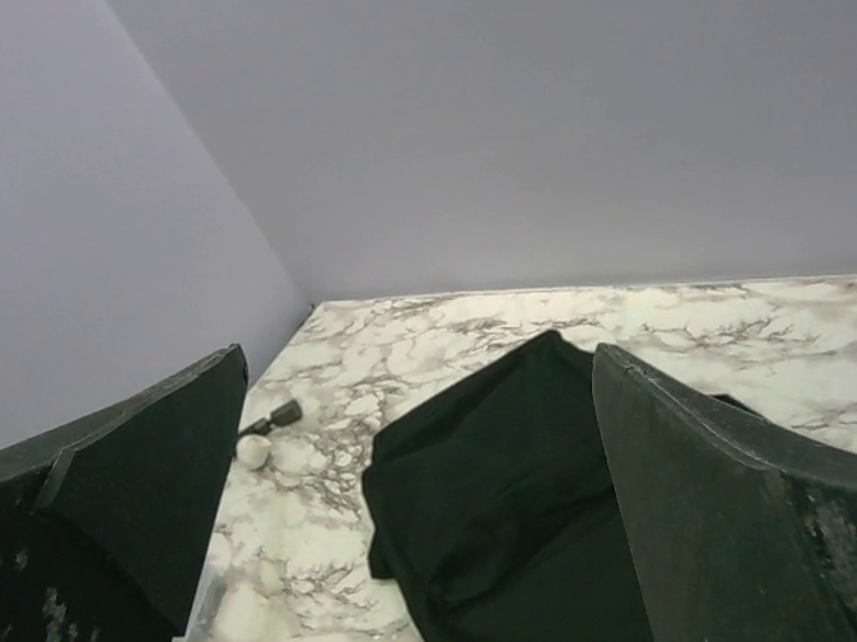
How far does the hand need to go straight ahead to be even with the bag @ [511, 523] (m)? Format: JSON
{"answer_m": 0.098}
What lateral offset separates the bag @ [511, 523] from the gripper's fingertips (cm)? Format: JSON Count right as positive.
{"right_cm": 7.1}
